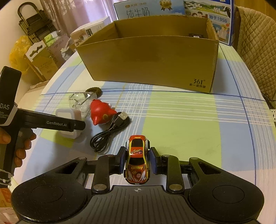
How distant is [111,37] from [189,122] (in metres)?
0.382

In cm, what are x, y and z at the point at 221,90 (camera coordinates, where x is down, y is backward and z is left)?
(-6.5, -25.0, -19.3)

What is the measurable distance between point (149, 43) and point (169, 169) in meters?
0.216

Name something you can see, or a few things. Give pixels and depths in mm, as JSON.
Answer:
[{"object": "big brown cardboard box", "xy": [152, 64], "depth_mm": 249}]

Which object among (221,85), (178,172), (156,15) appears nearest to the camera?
(178,172)

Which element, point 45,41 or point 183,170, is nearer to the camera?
point 183,170

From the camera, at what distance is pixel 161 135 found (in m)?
0.224

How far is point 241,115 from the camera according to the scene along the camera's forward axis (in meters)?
0.203

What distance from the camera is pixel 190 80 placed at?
0.812 ft

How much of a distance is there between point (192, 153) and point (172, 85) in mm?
159

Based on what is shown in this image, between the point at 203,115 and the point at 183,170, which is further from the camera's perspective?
the point at 203,115

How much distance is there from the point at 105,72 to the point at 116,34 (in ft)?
0.667

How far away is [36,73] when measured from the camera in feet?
3.425

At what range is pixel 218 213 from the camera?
0.034m

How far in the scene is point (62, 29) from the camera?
1.264 m

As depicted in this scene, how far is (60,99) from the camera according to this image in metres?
0.367

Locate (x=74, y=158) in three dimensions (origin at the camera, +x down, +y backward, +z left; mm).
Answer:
(80, -231, 129)

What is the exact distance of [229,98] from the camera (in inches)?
9.21
